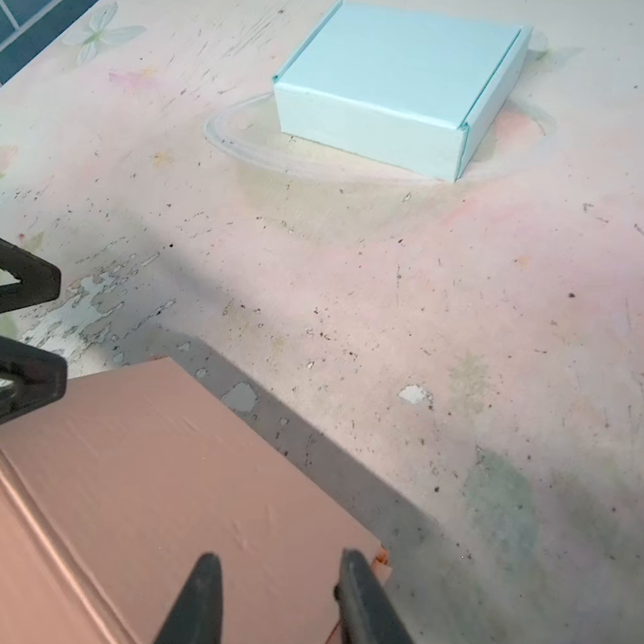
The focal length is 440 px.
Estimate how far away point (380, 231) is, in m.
0.301
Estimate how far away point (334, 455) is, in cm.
24.0
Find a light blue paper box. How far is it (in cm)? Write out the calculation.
Position in the image: (393, 87)
Edge pixels: (374, 158), (414, 11)
Size in pixels = √((414 - 374)² + (158 - 11)²) = 152 px
Physical size ≈ 11.0 cm
Distance from the camera = focal length · physical size / size in pixels = 440 · 11.0 / 152 = 31.8 cm
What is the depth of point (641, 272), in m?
0.249
